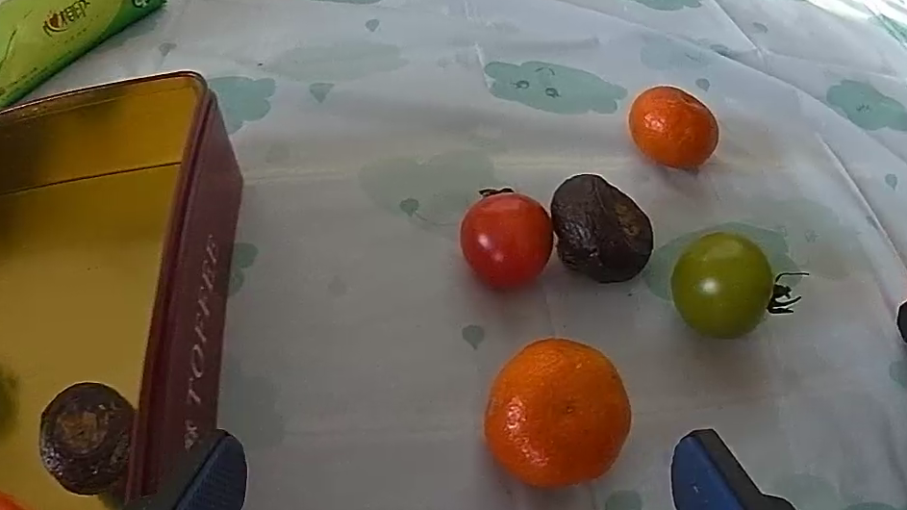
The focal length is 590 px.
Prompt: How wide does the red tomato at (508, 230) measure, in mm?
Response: About 30 mm

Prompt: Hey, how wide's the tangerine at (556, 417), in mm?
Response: About 39 mm

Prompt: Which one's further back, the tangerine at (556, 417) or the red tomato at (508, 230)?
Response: The red tomato

